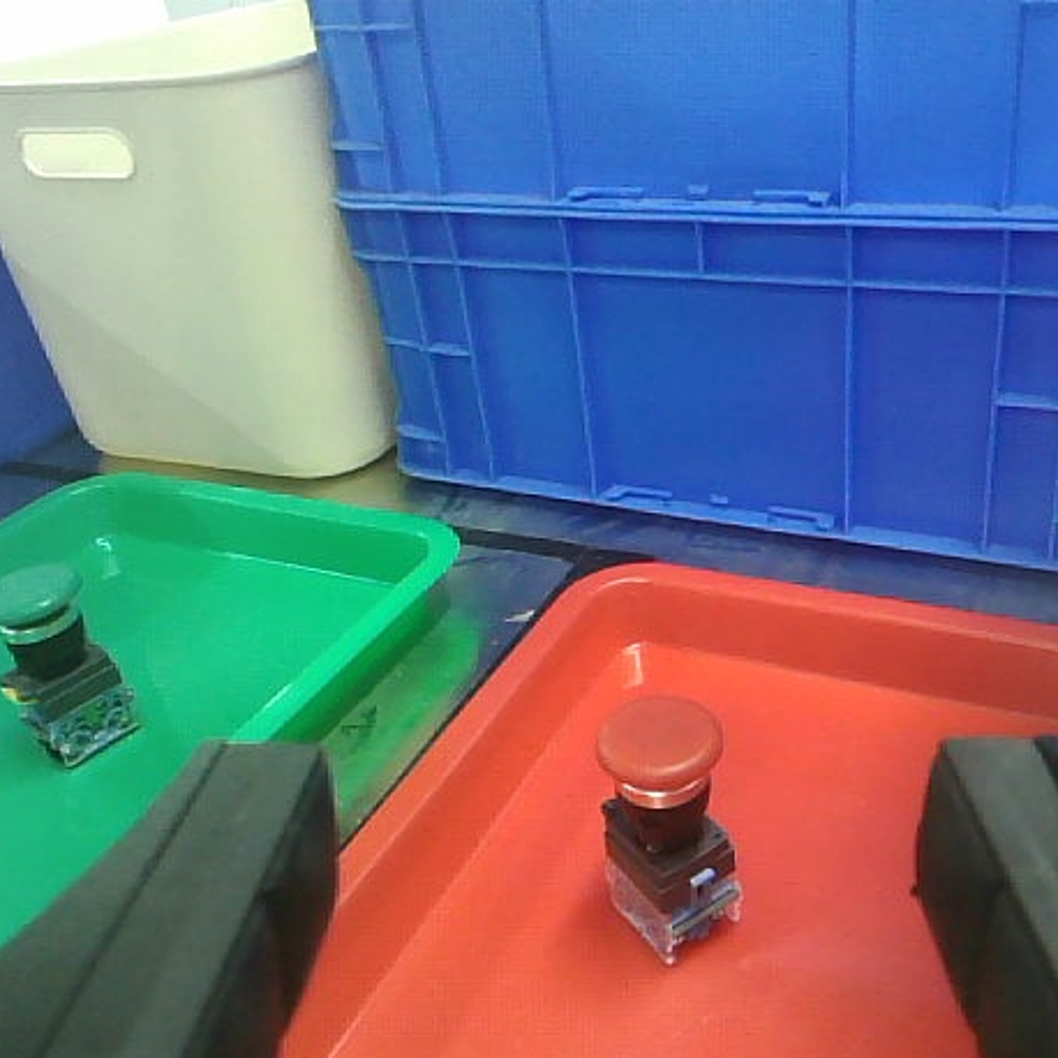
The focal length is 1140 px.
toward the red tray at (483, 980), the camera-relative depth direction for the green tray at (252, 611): closer
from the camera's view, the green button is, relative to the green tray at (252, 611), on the left.
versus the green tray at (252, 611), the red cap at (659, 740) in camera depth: closer
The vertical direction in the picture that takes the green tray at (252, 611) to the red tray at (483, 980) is down.
